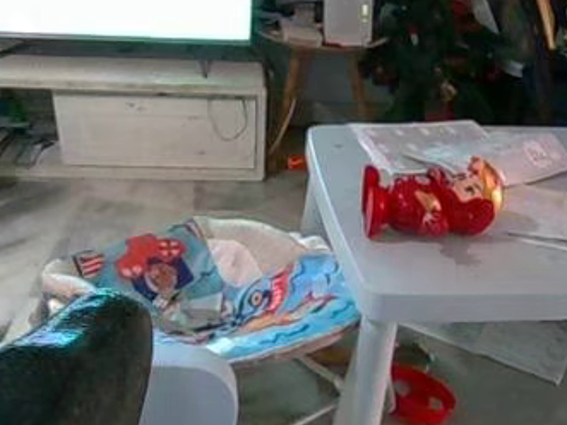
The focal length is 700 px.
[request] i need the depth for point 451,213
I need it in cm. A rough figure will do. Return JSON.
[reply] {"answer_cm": 93}
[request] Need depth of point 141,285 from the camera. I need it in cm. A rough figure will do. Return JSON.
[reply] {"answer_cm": 135}
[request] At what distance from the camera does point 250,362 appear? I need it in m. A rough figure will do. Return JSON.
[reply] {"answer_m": 0.87}
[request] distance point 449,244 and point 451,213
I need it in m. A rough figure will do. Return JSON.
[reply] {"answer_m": 0.05}
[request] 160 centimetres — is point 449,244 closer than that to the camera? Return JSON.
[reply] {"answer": true}
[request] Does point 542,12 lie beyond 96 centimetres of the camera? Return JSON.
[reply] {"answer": true}
